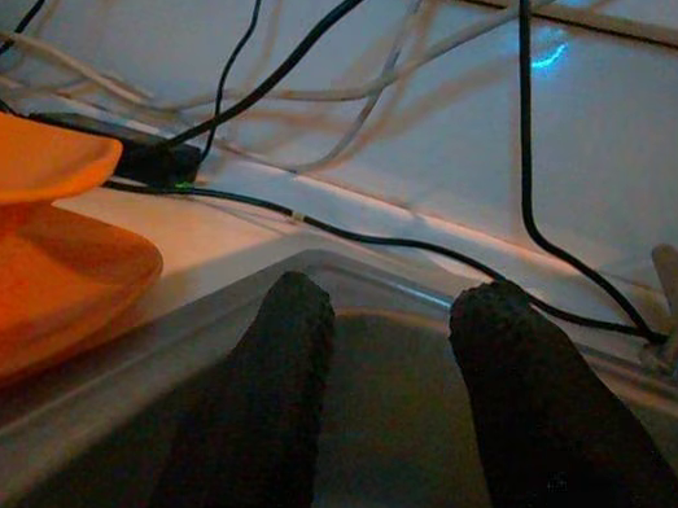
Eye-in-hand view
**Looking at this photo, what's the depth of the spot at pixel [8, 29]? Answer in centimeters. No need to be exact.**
51 centimeters

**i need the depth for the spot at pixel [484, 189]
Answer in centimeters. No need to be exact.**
39 centimeters

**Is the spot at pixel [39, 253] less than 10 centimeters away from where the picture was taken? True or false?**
False

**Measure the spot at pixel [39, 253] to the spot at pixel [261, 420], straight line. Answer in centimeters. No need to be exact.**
22 centimeters

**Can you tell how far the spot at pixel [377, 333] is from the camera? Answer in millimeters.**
306 millimeters

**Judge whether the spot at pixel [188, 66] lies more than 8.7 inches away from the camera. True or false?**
True

